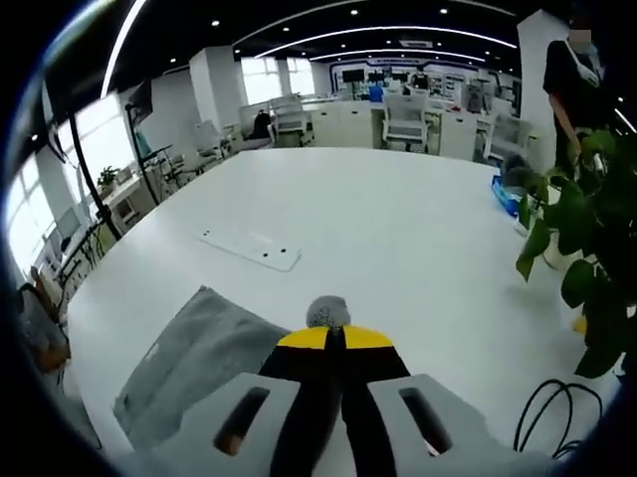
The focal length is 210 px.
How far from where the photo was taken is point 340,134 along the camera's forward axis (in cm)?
241.1

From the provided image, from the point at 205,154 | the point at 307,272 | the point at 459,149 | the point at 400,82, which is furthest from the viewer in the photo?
the point at 205,154

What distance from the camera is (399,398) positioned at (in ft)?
0.152

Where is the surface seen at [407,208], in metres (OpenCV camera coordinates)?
(0.167, -0.050, 0.426)

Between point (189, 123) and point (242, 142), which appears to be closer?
point (242, 142)

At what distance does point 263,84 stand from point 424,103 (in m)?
4.914

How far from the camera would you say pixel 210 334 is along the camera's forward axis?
0.791 ft

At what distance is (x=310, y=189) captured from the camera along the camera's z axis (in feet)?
1.776

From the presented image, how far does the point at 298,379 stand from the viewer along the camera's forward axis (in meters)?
0.061

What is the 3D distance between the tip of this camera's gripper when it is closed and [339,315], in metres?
0.006

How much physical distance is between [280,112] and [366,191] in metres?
2.592

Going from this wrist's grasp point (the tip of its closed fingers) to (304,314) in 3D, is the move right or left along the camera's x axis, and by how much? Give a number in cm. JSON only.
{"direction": "left", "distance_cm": 4.5}

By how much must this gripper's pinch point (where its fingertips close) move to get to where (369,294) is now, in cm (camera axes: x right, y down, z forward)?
(4.5, 3.2, 15.0)

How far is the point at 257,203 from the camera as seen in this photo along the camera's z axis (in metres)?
0.524

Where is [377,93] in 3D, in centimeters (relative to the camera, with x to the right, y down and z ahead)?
(71.0, -201.5, 254.4)

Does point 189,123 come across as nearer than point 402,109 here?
No

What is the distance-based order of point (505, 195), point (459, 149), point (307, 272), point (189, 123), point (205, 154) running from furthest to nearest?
point (189, 123)
point (205, 154)
point (459, 149)
point (505, 195)
point (307, 272)

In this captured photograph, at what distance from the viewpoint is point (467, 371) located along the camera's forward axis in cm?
16.4

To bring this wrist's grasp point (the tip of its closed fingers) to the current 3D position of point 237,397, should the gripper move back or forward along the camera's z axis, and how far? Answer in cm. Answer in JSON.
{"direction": "back", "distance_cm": 8.4}

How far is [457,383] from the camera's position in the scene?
157 mm

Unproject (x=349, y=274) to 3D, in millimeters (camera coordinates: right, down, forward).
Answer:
(31, 65, 309)

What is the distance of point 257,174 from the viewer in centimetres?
69.8

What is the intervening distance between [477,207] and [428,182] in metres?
0.153

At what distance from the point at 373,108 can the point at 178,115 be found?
431.1cm

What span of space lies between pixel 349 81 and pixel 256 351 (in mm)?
6008

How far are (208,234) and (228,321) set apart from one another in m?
0.263

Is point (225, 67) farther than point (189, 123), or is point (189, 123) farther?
point (189, 123)
